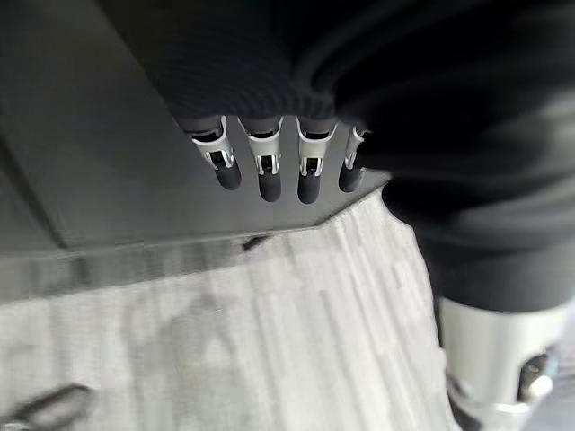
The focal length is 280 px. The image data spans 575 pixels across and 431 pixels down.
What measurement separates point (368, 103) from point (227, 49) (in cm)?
3.4

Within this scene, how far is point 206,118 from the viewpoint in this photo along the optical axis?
9.4cm

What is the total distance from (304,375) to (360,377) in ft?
0.577

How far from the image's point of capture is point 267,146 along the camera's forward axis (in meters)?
0.133

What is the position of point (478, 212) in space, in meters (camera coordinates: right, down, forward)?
(0.039, -0.004, 0.058)

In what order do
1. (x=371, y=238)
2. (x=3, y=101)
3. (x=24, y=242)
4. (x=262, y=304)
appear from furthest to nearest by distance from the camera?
(x=371, y=238) → (x=262, y=304) → (x=24, y=242) → (x=3, y=101)

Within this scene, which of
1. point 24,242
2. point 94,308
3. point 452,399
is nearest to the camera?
point 452,399

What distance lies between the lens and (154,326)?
0.537 meters

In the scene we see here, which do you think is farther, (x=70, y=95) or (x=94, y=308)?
(x=94, y=308)

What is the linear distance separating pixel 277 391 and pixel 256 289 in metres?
0.220

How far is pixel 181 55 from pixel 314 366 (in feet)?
2.330

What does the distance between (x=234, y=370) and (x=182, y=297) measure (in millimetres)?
182

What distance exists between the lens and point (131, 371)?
0.495 metres

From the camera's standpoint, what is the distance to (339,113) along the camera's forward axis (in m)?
0.072

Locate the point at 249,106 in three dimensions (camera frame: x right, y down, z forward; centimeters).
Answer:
(-1.2, -3.6, 8.0)

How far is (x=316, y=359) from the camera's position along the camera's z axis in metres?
0.682

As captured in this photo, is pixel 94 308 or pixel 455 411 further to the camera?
pixel 94 308

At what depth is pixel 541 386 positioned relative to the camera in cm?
7.5

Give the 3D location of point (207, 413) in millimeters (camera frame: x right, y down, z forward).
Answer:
(-159, 337, 527)

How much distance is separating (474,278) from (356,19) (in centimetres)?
6.2

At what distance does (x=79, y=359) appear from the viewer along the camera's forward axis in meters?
0.466

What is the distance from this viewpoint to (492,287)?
6.6 cm

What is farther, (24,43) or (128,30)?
(24,43)
